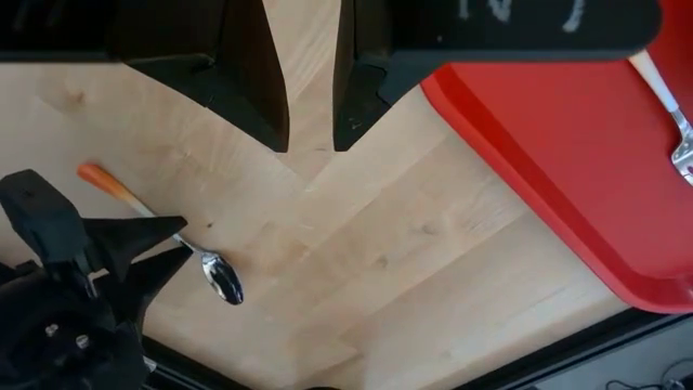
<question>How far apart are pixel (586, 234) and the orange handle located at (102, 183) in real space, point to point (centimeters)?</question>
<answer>distance from pixel (586, 234) to the orange handle located at (102, 183) is roughly 38.3 centimeters</answer>
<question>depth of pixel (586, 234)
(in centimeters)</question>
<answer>The camera is separated from pixel (586, 234) by 26.8 centimeters.</answer>
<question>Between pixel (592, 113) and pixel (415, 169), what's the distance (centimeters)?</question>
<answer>The Euclidean distance from pixel (592, 113) to pixel (415, 169) measures 12.1 centimeters.</answer>
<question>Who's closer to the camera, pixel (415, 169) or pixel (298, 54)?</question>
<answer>Weighing pixel (415, 169) against pixel (298, 54) for camera distance, the nearer is pixel (298, 54).</answer>
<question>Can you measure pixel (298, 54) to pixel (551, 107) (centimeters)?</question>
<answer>A string stretched from pixel (298, 54) to pixel (551, 107) would measure 17.0 centimeters.</answer>
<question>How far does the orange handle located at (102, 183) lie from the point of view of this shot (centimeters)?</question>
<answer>The camera sees the orange handle located at (102, 183) at a depth of 28.0 centimeters.</answer>
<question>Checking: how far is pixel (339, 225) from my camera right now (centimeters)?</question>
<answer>The image puts pixel (339, 225) at a depth of 29.6 centimeters.</answer>
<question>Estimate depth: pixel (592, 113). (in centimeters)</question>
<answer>Pixel (592, 113) lies at roughly 23.0 centimeters from the camera.</answer>
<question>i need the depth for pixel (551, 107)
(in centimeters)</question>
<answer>Pixel (551, 107) has a depth from the camera of 23.0 centimeters.</answer>
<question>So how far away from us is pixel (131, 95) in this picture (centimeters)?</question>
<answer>The camera sees pixel (131, 95) at a depth of 24.5 centimeters.</answer>
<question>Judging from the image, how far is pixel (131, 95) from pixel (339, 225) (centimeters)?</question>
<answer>The Euclidean distance from pixel (131, 95) to pixel (339, 225) measures 18.2 centimeters.</answer>
